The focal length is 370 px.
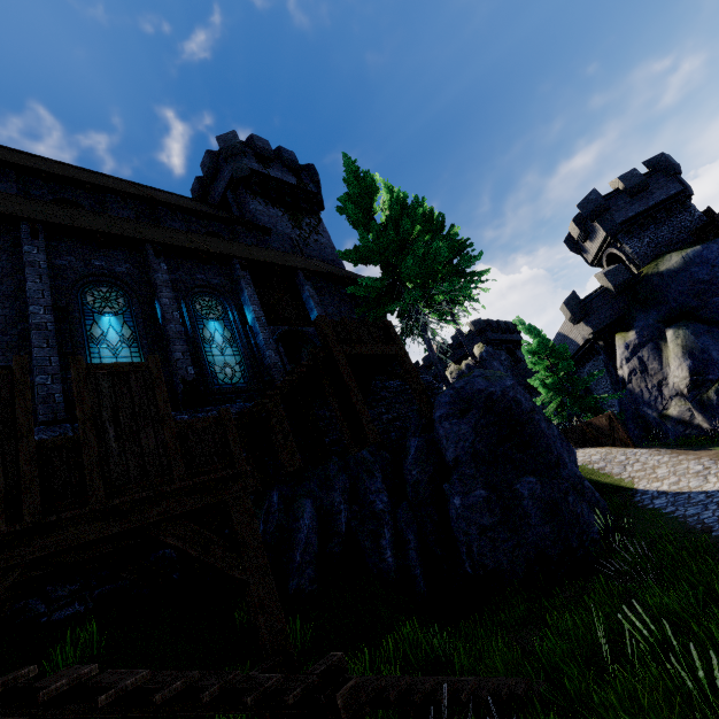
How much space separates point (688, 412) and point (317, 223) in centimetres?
2540

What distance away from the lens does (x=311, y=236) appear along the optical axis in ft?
82.4

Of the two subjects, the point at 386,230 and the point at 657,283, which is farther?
the point at 657,283

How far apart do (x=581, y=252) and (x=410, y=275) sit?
25.4m

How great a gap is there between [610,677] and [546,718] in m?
1.01

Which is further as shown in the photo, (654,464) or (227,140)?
(227,140)

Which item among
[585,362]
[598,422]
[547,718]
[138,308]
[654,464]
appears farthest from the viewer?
[585,362]

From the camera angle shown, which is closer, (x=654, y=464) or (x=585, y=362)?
(x=654, y=464)

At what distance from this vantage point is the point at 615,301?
1030 inches

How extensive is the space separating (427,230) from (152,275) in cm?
1494

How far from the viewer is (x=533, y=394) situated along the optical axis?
136 ft

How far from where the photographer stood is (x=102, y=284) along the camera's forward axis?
35.8 ft

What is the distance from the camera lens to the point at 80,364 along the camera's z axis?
213 inches

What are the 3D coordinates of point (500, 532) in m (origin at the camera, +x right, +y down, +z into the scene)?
(4.02, 4.94, 10.44)

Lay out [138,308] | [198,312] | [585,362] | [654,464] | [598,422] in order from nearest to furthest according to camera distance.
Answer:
[138,308] < [198,312] < [654,464] < [598,422] < [585,362]

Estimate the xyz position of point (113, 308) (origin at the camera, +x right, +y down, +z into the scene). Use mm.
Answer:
(-7135, -1479, 10705)

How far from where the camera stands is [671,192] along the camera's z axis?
26011 millimetres

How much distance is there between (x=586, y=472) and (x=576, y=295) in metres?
16.0

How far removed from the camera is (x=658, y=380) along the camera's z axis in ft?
71.9

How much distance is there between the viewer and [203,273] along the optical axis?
44.0ft

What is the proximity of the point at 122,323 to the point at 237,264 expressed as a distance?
4809mm

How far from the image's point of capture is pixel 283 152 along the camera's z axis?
26601 mm

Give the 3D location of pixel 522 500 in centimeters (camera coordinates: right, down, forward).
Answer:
(464, 402, 1044)
